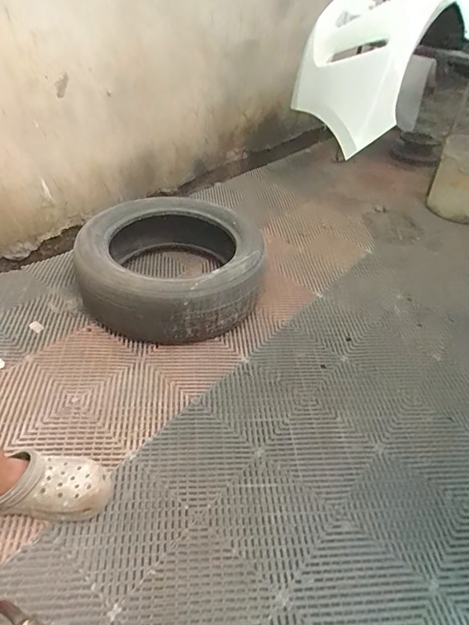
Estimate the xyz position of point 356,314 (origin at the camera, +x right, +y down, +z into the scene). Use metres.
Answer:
(0.390, 0.007, 1.334)

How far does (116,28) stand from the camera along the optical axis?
56.96 inches

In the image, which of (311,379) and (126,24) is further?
(126,24)

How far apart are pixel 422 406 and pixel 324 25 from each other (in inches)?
58.60

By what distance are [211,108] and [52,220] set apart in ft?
2.859

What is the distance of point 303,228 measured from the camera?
1673 millimetres

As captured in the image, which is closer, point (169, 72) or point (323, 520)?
point (323, 520)

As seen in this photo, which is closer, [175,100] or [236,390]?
[236,390]

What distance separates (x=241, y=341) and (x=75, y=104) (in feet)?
3.262

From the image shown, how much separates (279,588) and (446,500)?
0.407m

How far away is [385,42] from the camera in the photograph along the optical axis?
1.409 metres

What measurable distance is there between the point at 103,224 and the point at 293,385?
2.327 ft

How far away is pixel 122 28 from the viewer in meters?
1.467

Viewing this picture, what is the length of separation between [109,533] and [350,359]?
0.740 meters

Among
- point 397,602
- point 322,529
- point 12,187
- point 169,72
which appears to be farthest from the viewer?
point 169,72

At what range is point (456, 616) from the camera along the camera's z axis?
726 millimetres

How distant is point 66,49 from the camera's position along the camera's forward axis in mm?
1321

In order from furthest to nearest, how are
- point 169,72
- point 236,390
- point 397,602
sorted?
1. point 169,72
2. point 236,390
3. point 397,602

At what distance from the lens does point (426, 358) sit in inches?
47.04

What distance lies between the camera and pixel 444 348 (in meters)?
1.209

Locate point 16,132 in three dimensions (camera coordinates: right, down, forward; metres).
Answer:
(-0.656, -0.543, 1.257)

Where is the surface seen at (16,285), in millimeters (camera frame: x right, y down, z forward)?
(-664, -84, 1272)

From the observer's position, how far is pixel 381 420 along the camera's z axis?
1028 millimetres
